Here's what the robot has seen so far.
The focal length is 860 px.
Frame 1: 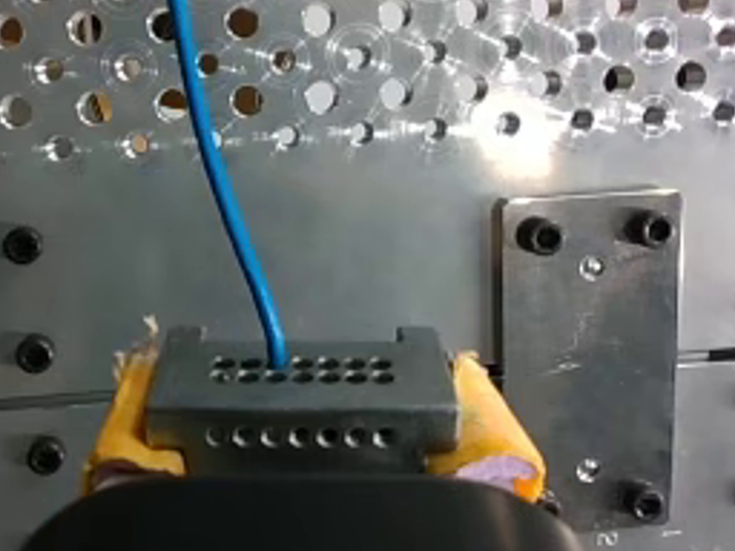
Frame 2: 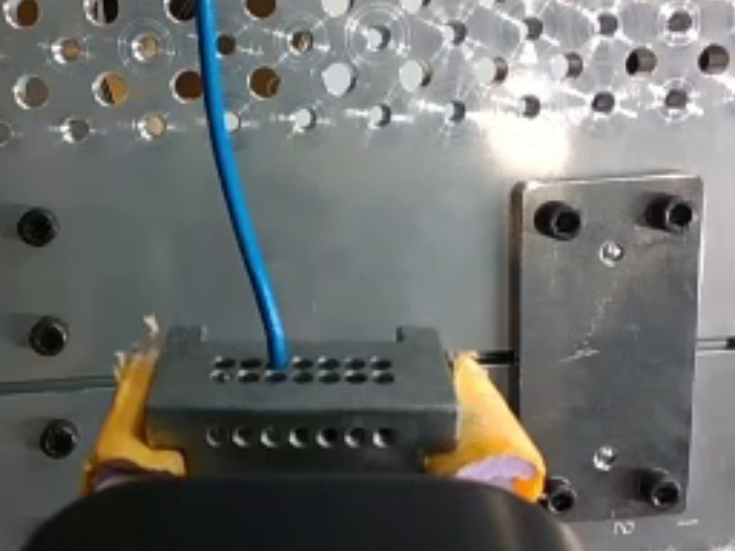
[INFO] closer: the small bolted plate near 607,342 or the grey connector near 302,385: grey connector
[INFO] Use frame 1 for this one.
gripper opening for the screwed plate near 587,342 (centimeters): 5.2
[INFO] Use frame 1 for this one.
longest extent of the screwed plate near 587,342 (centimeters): 10.0
